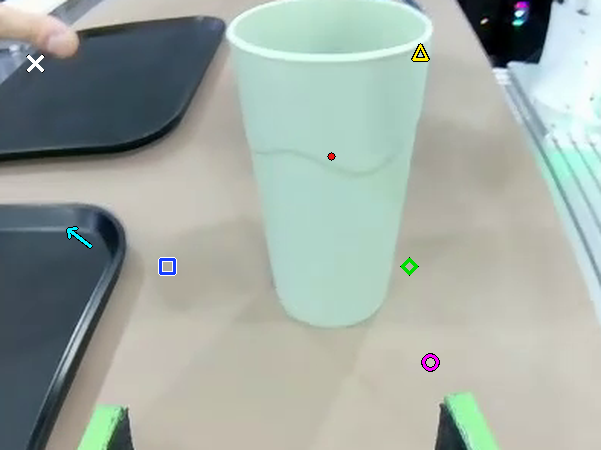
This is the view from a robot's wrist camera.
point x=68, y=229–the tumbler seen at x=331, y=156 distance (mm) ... 236
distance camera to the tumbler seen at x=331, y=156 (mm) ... 225
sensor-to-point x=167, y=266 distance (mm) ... 343
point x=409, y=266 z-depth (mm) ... 334
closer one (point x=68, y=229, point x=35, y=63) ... point x=68, y=229
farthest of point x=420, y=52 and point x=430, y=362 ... point x=430, y=362
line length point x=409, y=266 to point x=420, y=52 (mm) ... 158
